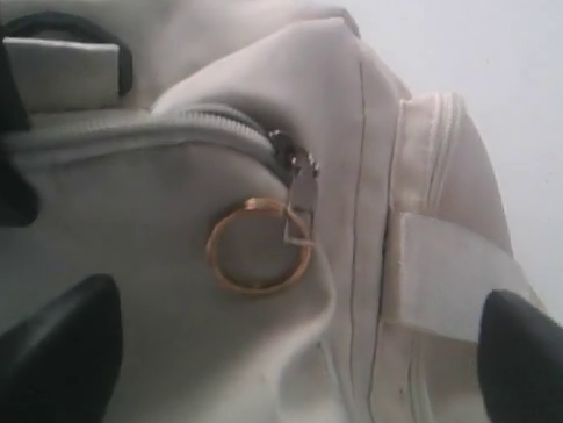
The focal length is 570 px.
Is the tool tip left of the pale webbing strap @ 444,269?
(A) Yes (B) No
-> (A)
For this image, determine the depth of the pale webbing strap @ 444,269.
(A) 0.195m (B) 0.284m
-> (A)
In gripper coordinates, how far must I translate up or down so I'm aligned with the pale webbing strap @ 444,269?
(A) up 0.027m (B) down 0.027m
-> (B)
